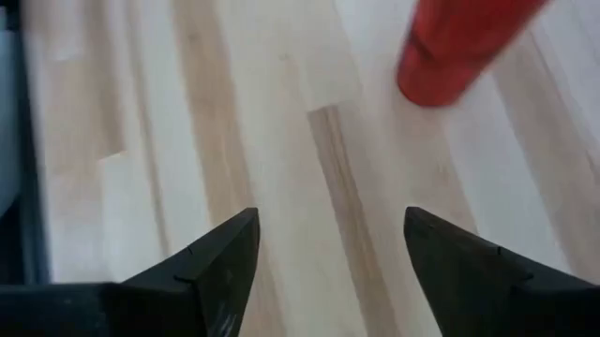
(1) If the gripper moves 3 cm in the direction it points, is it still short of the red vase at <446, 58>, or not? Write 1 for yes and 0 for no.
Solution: 1
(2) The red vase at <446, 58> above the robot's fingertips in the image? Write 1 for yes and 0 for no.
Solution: 1.
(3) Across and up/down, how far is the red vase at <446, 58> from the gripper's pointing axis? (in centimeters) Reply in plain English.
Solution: The alignment correction needed for the red vase at <446, 58> in the end effector's frame is 6.3 cm to the right and 5.5 cm up.
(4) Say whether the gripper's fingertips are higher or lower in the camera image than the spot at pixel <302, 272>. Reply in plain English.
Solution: In the camera image, the gripper's fingertips appear higher than the spot at pixel <302, 272>.
